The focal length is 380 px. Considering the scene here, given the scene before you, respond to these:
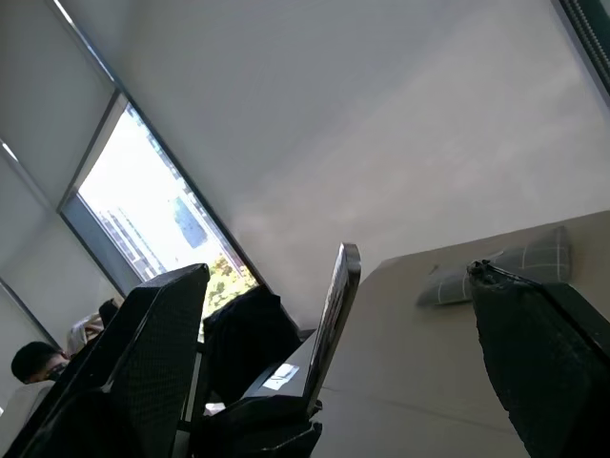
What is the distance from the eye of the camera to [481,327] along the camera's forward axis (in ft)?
0.317

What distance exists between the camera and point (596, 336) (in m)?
0.064

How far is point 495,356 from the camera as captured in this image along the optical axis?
3.54 inches

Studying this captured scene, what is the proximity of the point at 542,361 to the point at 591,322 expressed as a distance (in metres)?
0.011

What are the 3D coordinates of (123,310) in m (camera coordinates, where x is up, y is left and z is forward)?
(-0.015, 0.033, 0.071)

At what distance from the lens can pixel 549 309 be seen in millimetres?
71

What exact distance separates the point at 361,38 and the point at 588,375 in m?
0.853

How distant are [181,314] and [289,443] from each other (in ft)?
0.444

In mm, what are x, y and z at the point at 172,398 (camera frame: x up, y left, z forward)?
(-36, 27, 79)

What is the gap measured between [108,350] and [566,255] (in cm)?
52.9

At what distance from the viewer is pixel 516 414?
0.271 ft

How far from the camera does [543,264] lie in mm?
457

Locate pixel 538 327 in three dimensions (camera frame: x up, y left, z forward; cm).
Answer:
(-1.9, -4.6, 7.2)

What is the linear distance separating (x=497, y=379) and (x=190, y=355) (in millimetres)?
74

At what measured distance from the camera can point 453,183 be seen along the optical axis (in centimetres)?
85.3

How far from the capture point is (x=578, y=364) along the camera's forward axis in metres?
0.062

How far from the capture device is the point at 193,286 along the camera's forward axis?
0.307 feet
